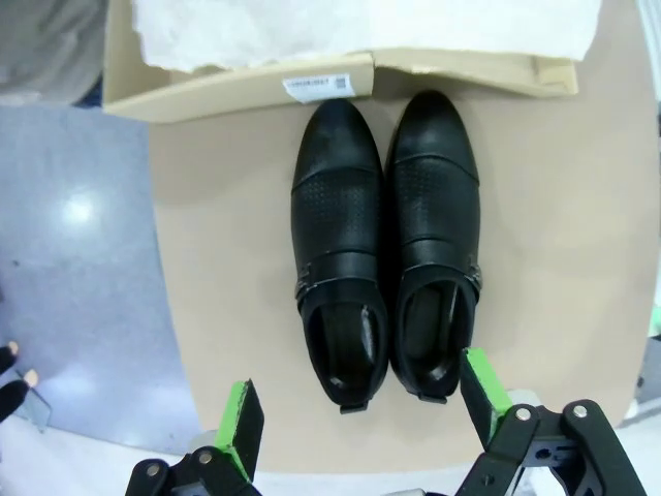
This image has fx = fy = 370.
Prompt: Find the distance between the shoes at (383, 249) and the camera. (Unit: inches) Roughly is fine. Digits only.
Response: 12

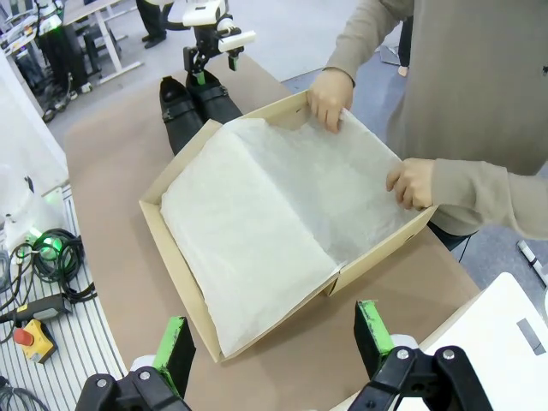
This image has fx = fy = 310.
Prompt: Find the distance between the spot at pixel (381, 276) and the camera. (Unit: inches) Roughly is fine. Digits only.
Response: 19

